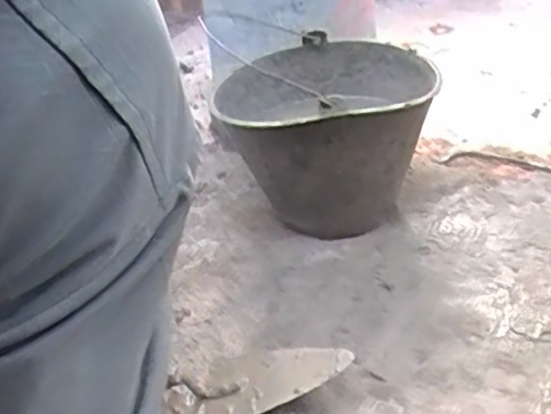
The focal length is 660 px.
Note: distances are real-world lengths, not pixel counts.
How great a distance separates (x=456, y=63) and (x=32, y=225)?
4.055 feet

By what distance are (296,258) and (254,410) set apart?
23.7cm

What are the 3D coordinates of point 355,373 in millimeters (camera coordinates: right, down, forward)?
(82, 170, 675)

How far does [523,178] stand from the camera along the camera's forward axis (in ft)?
3.018

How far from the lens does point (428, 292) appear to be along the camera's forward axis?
0.747 metres

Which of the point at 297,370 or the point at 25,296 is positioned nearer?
the point at 25,296

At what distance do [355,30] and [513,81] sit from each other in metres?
0.378

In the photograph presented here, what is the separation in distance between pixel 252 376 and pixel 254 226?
0.859 ft

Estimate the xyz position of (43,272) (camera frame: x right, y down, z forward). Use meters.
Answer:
(-0.077, 0.022, 0.223)

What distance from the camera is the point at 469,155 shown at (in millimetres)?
1022

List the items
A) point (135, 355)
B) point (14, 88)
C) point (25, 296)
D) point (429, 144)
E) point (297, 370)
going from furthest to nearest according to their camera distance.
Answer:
point (429, 144)
point (297, 370)
point (135, 355)
point (25, 296)
point (14, 88)

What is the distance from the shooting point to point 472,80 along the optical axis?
1.280 metres

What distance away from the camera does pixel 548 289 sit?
2.385 feet

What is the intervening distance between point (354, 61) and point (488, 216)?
275 mm

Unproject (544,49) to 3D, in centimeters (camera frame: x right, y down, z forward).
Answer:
(55.3, -32.3, 133.0)

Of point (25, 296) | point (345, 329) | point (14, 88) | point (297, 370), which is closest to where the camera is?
point (14, 88)

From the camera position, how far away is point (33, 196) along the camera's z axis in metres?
0.207

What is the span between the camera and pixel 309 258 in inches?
32.62

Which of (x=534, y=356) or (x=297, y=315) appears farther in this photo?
(x=297, y=315)

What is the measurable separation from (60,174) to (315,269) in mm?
615

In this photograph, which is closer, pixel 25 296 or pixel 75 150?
pixel 75 150

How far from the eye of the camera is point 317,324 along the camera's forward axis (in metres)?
0.739

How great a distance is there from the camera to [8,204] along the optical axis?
8.09 inches
